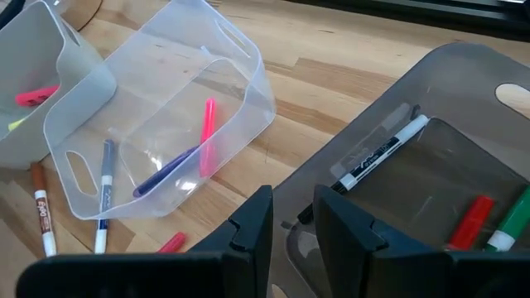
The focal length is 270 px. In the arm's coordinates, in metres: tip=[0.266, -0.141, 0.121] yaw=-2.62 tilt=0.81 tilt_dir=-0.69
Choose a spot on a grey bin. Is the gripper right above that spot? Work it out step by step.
Grey bin: at (431, 174)
Spot straight below the gripper: (335, 226)
Gap right in the image: about 0.077 m
Gap up in the image: about 0.039 m
Image right, in the arm's axes = (cos(yaw), sin(yaw)) = (cos(-2.62), sin(-2.62)) = (-0.867, -0.498)
Image up, in the arm's axes = (-sin(yaw), cos(yaw)) = (0.498, -0.867)
Move = gap right * image right + gap up * image up = 0.077 * (-0.867, -0.498) + 0.039 * (0.498, -0.867) = (-0.047, -0.072) m
Goal = tip + move = (0.266, -0.141) + (-0.047, -0.072) = (0.219, -0.213) m
Distance to move = sqrt((-0.047)^2 + (-0.072)^2) = 0.086 m
Lined up (within 0.02 m)? 0.086 >= 0.02, so no
